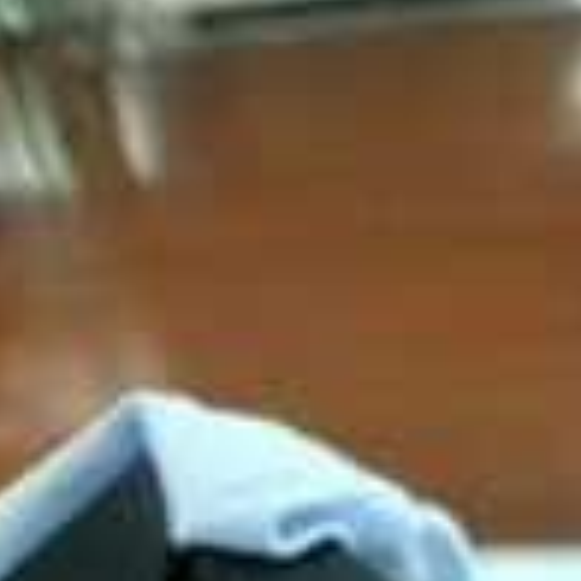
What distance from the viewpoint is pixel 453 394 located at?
2.020 metres

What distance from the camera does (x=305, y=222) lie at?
8.008ft

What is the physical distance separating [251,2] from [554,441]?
1.565 m

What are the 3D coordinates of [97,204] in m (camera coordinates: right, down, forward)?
(-0.373, -0.166, 2.611)

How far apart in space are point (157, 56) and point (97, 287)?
0.836 metres

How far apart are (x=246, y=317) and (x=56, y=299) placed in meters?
0.364

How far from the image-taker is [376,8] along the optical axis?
3028mm

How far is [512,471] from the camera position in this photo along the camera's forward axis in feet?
6.174

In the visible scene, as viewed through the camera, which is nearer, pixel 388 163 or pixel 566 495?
pixel 566 495

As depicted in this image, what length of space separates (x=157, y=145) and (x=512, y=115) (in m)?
0.706

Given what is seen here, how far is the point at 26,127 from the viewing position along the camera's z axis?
9.333ft

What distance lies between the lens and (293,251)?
2375mm

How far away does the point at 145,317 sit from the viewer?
2295 mm

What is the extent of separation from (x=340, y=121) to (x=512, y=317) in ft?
2.335

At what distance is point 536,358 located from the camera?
2056 mm

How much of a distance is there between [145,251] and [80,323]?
8.39 inches

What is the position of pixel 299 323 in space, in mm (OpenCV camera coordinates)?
(14, 52, 2214)

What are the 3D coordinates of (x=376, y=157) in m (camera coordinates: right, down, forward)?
(0.161, -0.251, 2.571)

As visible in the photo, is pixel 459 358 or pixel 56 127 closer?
pixel 459 358

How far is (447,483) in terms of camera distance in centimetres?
188.1
